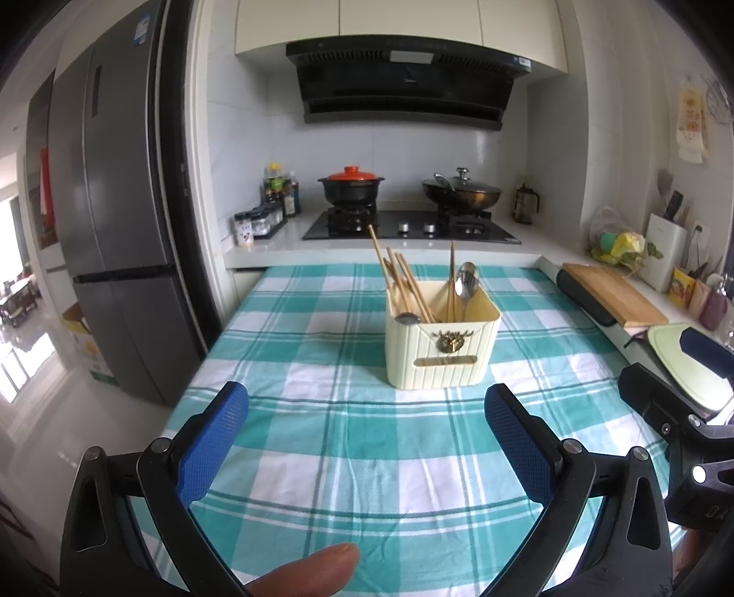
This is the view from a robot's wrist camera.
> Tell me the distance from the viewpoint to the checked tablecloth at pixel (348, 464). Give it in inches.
12.4 inches or so.
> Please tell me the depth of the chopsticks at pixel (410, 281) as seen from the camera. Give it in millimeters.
Roughly 462 millimeters from the viewpoint.
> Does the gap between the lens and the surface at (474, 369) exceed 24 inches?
no
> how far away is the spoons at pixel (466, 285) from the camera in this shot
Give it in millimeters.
The spoons at pixel (466, 285) sits about 456 millimeters away.
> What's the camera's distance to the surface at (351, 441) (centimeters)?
Looks like 34.7 centimeters.
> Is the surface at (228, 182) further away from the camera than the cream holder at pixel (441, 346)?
yes
